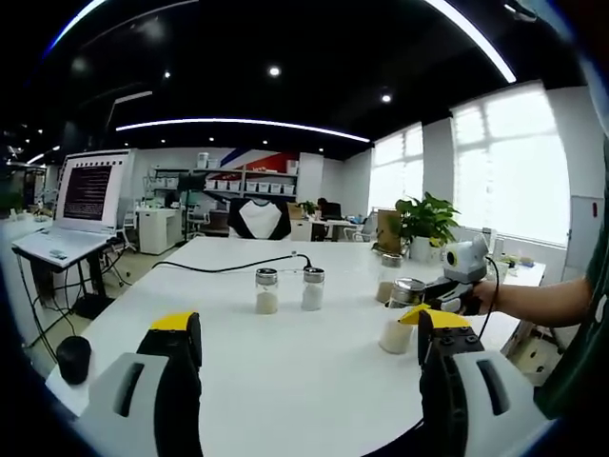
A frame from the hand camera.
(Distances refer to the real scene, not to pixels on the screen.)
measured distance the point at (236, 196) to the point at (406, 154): 4.10 metres.
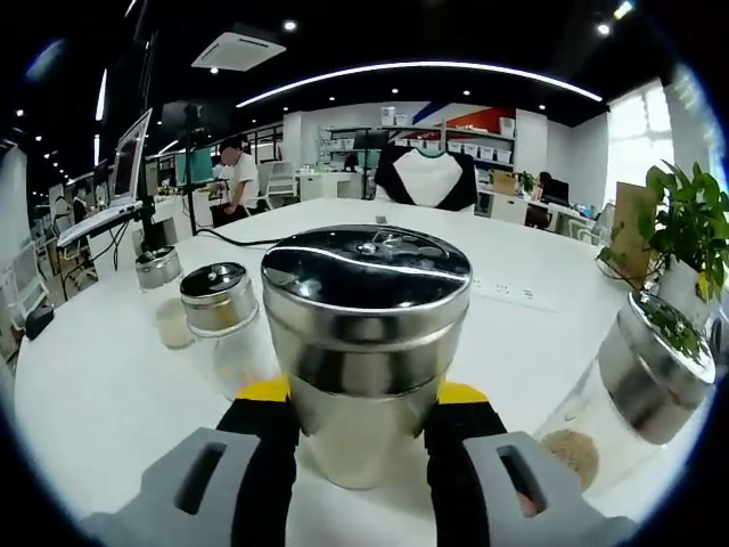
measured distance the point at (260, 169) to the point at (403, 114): 3.71 metres.
